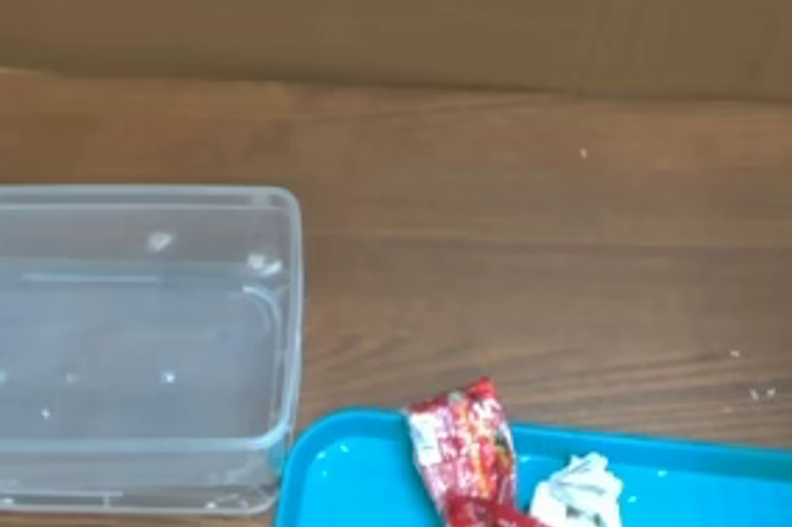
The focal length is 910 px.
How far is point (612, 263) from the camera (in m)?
0.707
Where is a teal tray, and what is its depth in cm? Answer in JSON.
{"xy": [729, 506], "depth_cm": 59.2}
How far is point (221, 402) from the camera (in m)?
0.630
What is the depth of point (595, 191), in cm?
74.8
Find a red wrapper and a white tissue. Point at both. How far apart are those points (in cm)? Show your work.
Red wrapper: pixel (464, 447), depth ≈ 58.7 cm
White tissue: pixel (575, 503), depth ≈ 55.8 cm
Offset in the image plane ≈ 7.2 cm
Depth offset = 58.7 - 55.8 = 2.9 cm
Straight-line distance = √(offset in the image plane² + depth offset²) = √(7.2² + 2.9²) = 7.8 cm
